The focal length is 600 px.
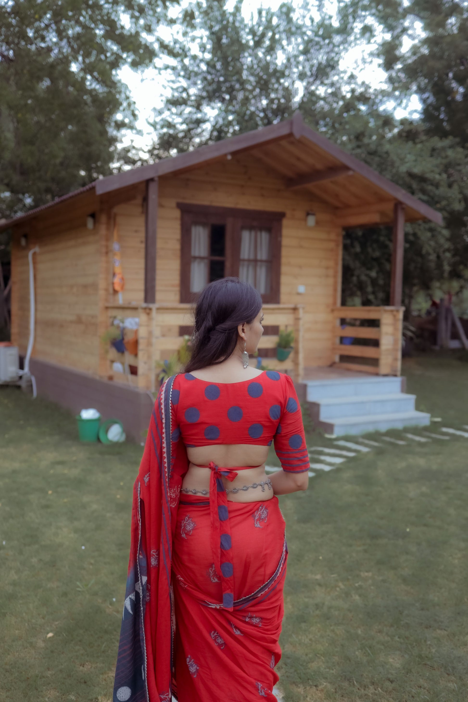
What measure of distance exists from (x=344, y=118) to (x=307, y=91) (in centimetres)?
306

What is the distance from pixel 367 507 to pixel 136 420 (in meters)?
3.29

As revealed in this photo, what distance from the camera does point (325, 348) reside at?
434 inches

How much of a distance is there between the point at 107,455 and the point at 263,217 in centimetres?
506

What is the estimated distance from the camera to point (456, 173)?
1340 centimetres

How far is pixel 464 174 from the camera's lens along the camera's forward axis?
43.6ft

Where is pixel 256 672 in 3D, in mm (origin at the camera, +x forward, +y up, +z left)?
(1908, -1022, -72)

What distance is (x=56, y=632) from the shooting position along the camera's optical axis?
10.6 feet

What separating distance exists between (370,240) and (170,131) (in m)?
7.11

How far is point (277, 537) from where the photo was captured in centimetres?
202

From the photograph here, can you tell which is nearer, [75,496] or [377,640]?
[377,640]

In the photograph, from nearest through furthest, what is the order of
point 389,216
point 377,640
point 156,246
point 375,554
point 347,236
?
point 377,640, point 375,554, point 156,246, point 389,216, point 347,236

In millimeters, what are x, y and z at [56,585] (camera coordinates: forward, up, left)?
(3756, -1468, 1109)

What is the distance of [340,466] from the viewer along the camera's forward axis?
6.52 meters

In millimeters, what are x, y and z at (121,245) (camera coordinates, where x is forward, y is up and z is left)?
(8828, 1548, 1656)

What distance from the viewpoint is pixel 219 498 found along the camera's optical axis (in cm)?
193

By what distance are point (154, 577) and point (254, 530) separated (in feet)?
1.18

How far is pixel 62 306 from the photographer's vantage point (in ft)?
33.8

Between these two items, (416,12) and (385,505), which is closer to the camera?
(385,505)

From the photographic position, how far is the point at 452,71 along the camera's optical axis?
15625 millimetres

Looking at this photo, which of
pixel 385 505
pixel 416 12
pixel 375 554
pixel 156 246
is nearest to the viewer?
pixel 375 554

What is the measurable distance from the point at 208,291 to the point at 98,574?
269 centimetres

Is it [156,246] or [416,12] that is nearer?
[156,246]
